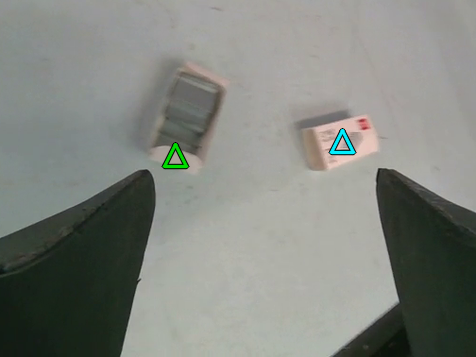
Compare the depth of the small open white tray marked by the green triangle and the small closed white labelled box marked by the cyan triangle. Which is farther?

the small closed white labelled box

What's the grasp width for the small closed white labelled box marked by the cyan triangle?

30 mm

